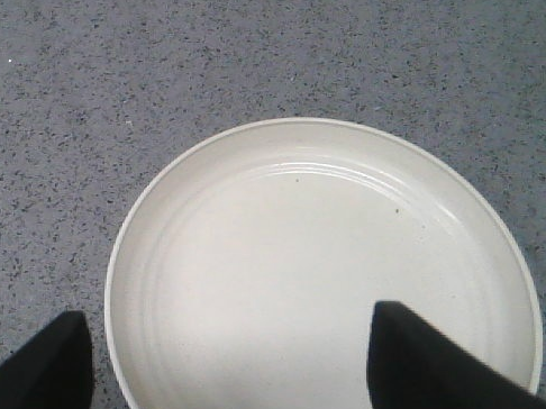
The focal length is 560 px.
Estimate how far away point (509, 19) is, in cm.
39.6
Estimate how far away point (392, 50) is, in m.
0.379
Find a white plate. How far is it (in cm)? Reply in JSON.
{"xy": [257, 252], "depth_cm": 29.1}
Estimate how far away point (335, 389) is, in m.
0.254
